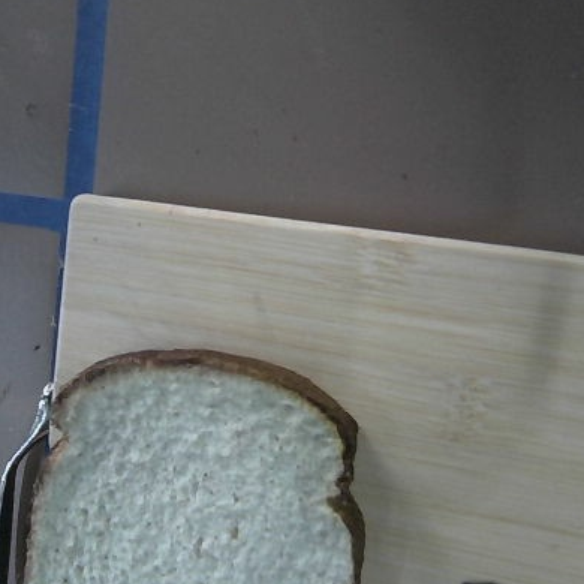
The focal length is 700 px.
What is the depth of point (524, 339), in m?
0.186
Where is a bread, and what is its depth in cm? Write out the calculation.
Pixel: (193, 566)
Edge pixels: (30, 530), (363, 530)
Span in the image = 363 - 30 = 333 px
Physical span ≈ 10.1 cm
Depth = focal length * physical span / span in the image = 700 * 10.1 / 333 = 21.2 cm
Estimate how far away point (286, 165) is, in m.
0.206
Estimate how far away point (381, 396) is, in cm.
19.7
